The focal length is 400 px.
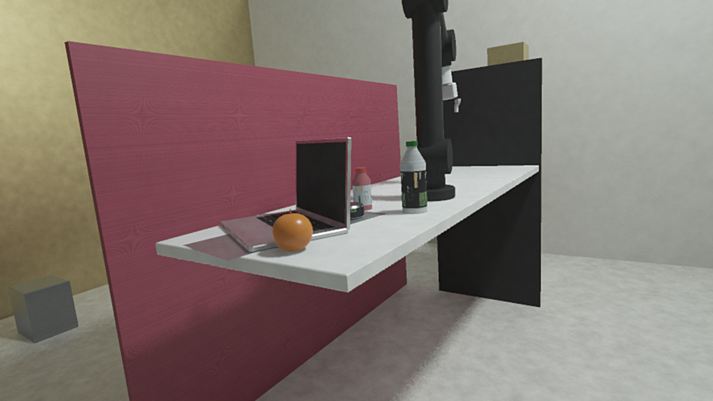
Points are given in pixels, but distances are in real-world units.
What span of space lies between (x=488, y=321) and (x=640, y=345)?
24.81 inches

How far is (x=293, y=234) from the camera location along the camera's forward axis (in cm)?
73.7

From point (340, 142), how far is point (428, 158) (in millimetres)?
396

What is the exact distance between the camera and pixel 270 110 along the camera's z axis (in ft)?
5.009

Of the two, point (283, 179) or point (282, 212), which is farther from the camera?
point (283, 179)

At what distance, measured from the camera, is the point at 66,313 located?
2.219m

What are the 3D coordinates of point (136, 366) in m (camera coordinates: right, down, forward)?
(-0.629, 0.474, 1.133)

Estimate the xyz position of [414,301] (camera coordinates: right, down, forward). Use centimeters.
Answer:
(33.3, 58.5, 228.5)

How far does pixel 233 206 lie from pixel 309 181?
1.517ft

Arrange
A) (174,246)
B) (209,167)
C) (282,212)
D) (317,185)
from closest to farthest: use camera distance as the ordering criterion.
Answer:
1. (174,246)
2. (317,185)
3. (282,212)
4. (209,167)

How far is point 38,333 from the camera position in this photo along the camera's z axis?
2.115 m

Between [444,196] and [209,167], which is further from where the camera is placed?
[209,167]

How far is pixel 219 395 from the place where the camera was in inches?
54.08

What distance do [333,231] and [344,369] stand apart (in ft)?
3.395

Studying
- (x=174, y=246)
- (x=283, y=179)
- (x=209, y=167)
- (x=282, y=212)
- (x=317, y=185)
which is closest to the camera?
(x=174, y=246)

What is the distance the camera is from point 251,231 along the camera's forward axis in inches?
36.21

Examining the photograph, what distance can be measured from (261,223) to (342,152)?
0.288 metres

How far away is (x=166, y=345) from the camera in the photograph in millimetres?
1207

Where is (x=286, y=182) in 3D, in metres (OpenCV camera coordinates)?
(-0.286, -0.073, 1.612)

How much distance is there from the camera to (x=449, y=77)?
57.64 inches

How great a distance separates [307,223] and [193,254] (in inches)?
10.88

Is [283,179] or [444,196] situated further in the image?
[283,179]

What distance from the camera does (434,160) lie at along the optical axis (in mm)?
1187
